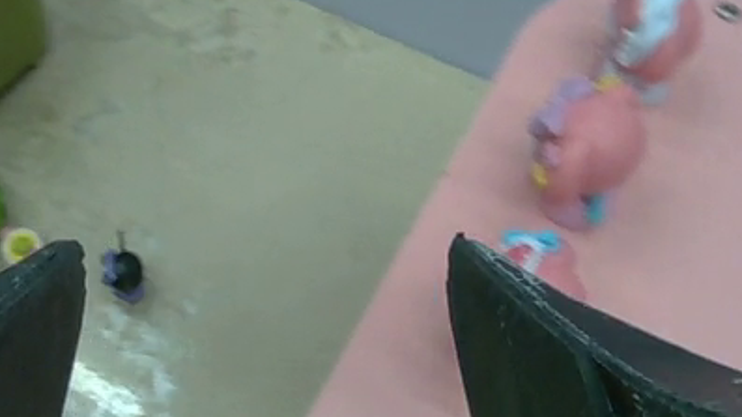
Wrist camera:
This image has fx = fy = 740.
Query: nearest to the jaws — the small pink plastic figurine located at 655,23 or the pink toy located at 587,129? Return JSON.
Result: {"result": "pink toy"}
